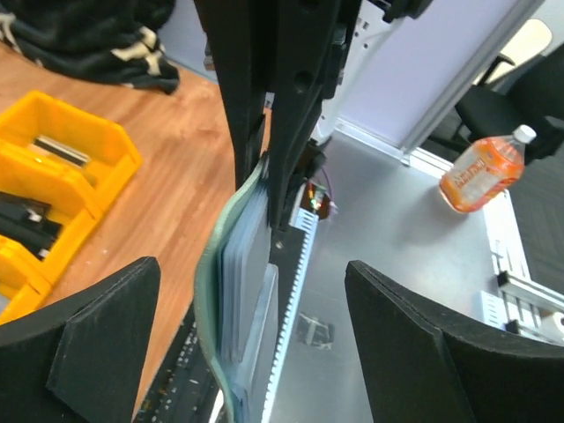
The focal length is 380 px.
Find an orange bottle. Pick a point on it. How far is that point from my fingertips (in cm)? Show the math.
Where the fingertips would meet: pixel (248, 263), depth ≈ 14.9 cm
Orange bottle: pixel (486, 171), depth ≈ 73.9 cm
Forward = object depth - fingertip depth = 73.9 - 14.9 = 59.0 cm
Right of the fingertips ≈ 46.3 cm
Down from the fingertips ≈ -10.5 cm
Distance = sqrt(forward^2 + right^2 + down^2) = sqrt(59.0^2 + 46.3^2 + (-10.5)^2) = 75.7 cm
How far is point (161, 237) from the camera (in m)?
0.56
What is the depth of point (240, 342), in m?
0.15
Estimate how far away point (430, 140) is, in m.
2.52
